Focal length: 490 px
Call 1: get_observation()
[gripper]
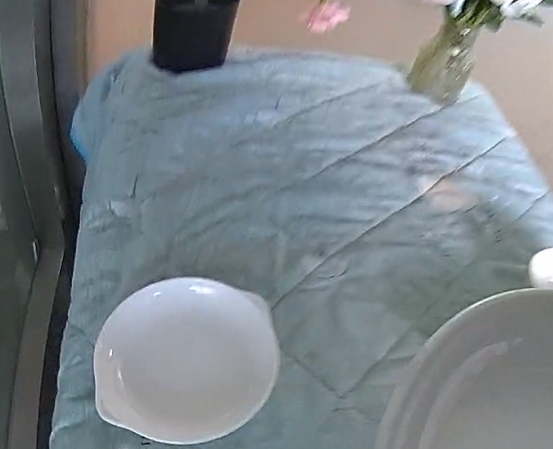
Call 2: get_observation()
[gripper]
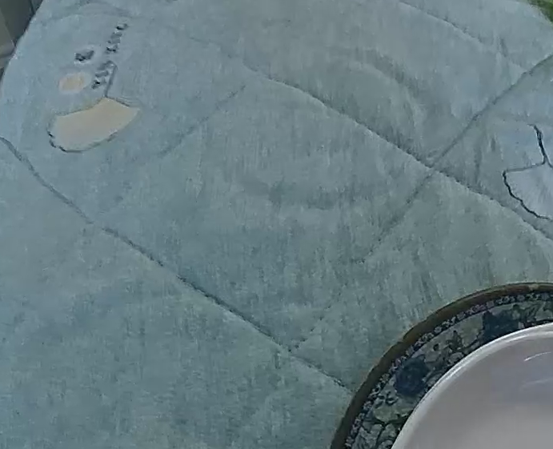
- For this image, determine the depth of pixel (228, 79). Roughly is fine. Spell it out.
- two hundred forty-five millimetres
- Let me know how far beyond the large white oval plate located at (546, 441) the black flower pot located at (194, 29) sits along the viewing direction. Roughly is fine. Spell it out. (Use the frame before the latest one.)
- five hundred fifty-one millimetres
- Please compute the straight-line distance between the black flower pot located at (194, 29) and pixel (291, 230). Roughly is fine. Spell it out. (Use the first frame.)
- three hundred seventy-three millimetres
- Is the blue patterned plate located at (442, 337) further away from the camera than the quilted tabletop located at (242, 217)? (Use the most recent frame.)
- no
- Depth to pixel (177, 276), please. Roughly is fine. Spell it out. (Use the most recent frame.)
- one hundred eighty-eight millimetres
